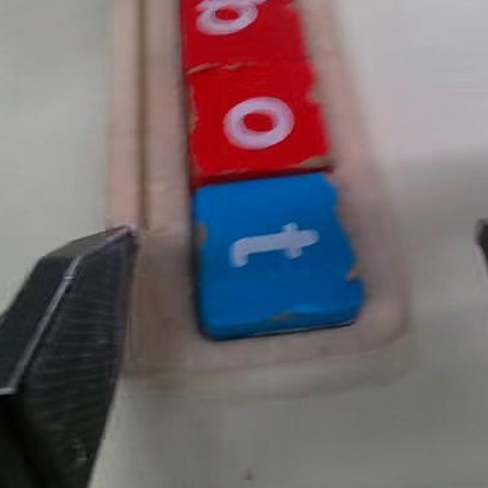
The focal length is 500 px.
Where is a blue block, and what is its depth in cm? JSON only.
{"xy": [275, 256], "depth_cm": 10.1}
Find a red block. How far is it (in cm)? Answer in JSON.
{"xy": [256, 120], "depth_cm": 11.6}
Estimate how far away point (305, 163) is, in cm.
11.0
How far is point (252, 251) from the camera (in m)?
0.102
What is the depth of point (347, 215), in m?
0.108
